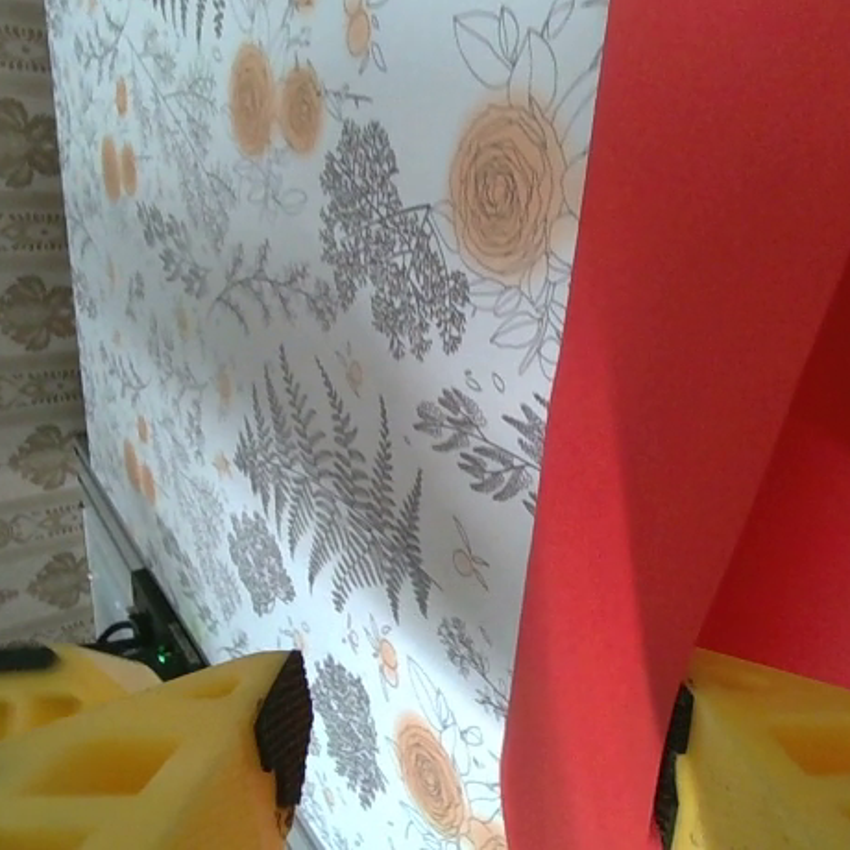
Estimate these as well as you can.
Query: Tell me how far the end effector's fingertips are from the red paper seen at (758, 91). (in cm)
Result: That's about 9.7cm.
